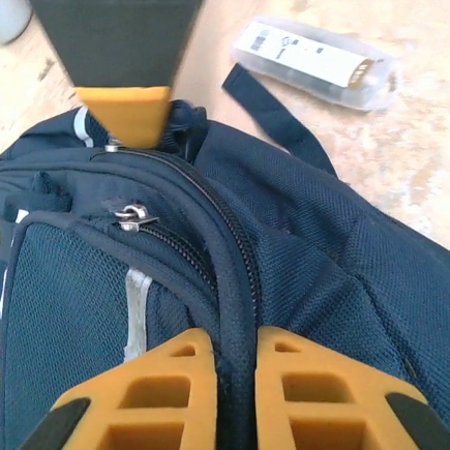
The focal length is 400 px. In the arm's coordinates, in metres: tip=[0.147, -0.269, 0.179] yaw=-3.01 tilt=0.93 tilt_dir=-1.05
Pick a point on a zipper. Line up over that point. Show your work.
Zipper: pixel (135, 214)
Spot straight below the gripper: (360, 356)
Error right in the image ≈ -0.040 m
Error up in the image ≈ 0.041 m
Image right, in the arm's axes = (cos(yaw), sin(yaw)) = (cos(-3.01), sin(-3.01)) = (-0.991, -0.131)
Image up, in the arm's axes = (-sin(yaw), cos(yaw)) = (0.131, -0.991)
Move = error right × image right + error up × image up = -0.040 × (-0.991, -0.131) + 0.041 × (0.131, -0.991) = (0.045, -0.035) m
Target = tip + move = (0.147, -0.269) + (0.045, -0.035) = (0.192, -0.304) m
Distance to move = √(0.045² + (-0.035)²) = 0.057 m
Lined up to begin with (within 0.02 m)? 0.057 ≥ 0.02, so no
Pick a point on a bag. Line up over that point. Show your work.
Bag: pixel (219, 206)
Spot straight below the gripper: (360, 356)
Error right in the image ≈ -0.009 m
Error up in the image ≈ 0.039 m
Image right, in the arm's axes = (cos(yaw), sin(yaw)) = (cos(-3.01), sin(-3.01)) = (-0.991, -0.131)
Image up, in the arm's axes = (-sin(yaw), cos(yaw)) = (0.131, -0.991)
Move = error right × image right + error up × image up = -0.009 × (-0.991, -0.131) + 0.039 × (0.131, -0.991) = (0.014, -0.037) m
Target = tip + move = (0.147, -0.269) + (0.014, -0.037) = (0.161, -0.306) m
Distance to move = √(0.014² + (-0.037)²) = 0.040 m
Lined up to begin with (within 0.02 m)? 0.040 ≥ 0.02, so no
